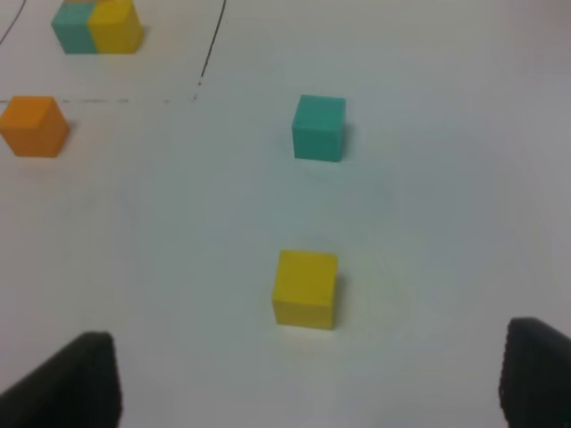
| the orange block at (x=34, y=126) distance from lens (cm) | 43.4 |
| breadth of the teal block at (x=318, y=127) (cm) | 3.9 |
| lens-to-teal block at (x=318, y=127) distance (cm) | 40.6 |
